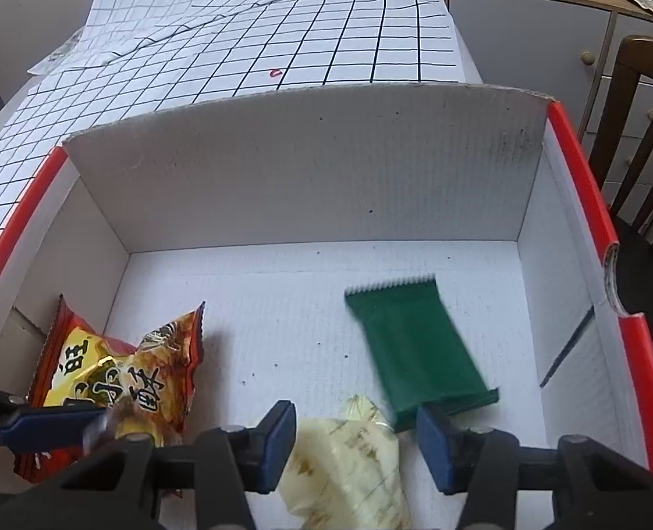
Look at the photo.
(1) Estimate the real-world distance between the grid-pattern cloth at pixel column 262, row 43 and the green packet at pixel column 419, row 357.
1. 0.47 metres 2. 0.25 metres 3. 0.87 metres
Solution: 1
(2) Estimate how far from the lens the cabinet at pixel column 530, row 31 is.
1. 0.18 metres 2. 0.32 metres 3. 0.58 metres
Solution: 3
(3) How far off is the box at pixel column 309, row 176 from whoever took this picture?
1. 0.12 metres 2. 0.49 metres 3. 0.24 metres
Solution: 3
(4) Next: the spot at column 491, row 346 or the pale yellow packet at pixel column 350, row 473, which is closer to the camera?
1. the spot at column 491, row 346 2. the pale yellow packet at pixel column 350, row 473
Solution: 2
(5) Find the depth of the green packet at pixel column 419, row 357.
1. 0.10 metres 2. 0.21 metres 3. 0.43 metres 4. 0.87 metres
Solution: 2
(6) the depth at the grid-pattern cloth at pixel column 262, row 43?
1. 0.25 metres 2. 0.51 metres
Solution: 2
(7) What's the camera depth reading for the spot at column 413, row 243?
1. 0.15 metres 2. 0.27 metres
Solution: 2
